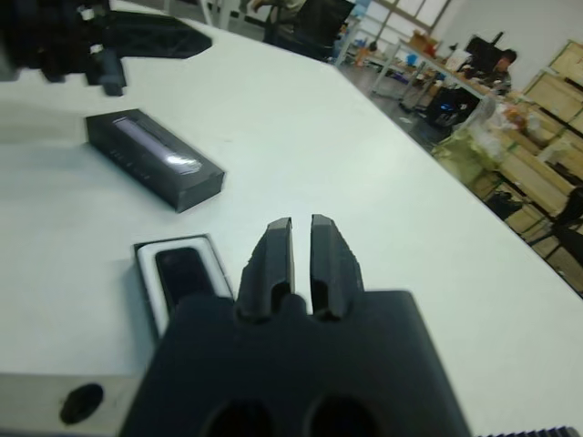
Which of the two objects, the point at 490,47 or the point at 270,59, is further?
the point at 490,47

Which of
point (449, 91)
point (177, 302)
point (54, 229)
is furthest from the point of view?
point (449, 91)

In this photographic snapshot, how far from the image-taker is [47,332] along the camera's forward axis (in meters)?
0.138

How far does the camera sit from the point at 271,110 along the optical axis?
1.426 ft

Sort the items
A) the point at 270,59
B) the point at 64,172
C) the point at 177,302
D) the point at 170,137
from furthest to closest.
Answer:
the point at 270,59 → the point at 170,137 → the point at 64,172 → the point at 177,302

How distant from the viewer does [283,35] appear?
1.940 metres

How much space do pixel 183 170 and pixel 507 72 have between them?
424.5 centimetres

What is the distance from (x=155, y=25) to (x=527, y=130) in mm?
2973

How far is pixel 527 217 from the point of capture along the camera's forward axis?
6.936 ft

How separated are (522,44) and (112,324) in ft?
15.737

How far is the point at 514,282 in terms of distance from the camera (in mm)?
363

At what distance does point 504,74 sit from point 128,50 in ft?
13.684

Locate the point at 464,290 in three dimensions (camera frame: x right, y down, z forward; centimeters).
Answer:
(18.6, 6.5, 30.7)

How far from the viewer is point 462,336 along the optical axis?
0.257m

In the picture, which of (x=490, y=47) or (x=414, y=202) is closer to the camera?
(x=414, y=202)

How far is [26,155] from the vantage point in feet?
0.670

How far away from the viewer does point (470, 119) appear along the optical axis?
2.260 m

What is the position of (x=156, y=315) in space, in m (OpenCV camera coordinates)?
(-0.078, 0.044, 0.145)

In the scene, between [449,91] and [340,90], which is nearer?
[340,90]

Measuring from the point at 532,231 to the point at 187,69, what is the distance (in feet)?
8.540

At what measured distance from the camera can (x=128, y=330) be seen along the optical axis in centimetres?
15.5

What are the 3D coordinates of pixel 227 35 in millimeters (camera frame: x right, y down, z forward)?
(-170, -456, 619)

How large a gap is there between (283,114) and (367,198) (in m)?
0.205
